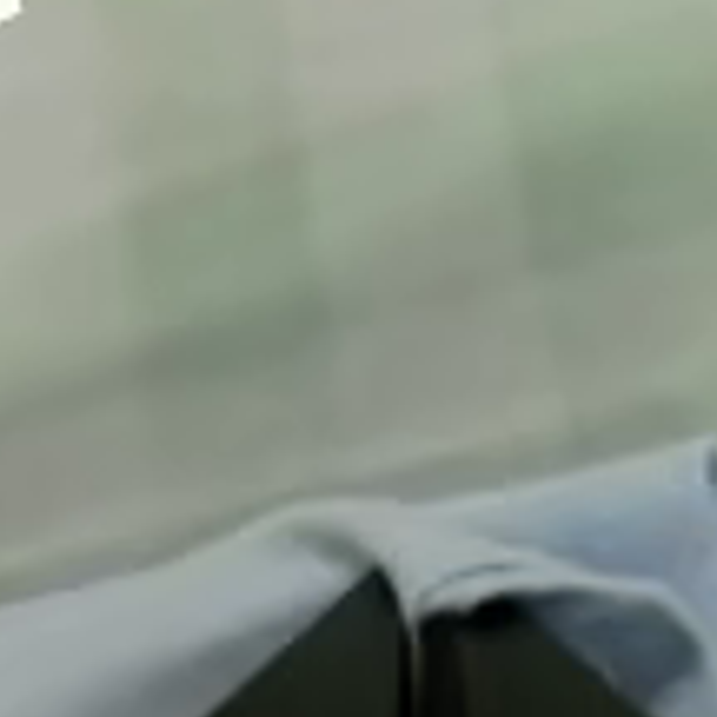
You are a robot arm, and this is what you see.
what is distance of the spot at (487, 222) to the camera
0.259 metres
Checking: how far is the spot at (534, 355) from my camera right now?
0.252 metres
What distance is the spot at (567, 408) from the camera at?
0.248 metres
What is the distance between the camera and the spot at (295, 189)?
0.277 metres
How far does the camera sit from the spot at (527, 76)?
0.260 metres
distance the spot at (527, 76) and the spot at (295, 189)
0.048 metres
